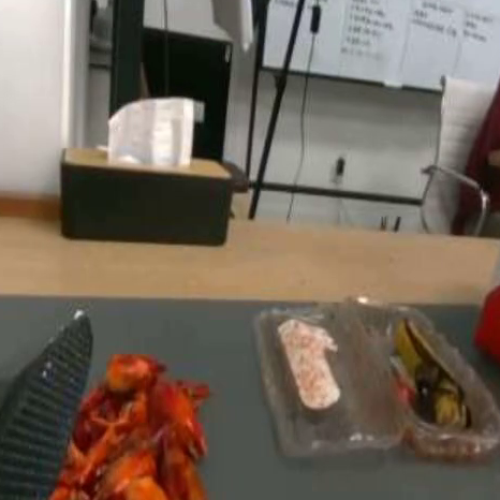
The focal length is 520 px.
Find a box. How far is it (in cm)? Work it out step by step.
Position in the image: (112, 202)
Edges: (61, 193), (231, 202)
Span in the image = sqrt((231 - 61)^2 + (202 - 193)^2) = 170 px
Physical span: about 22.5 cm
Distance = focal length * physical span / span in the image = 520 * 22.5 / 170 = 68.8 cm
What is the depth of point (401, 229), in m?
3.325
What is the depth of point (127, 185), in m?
0.684
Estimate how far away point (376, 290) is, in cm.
70.5
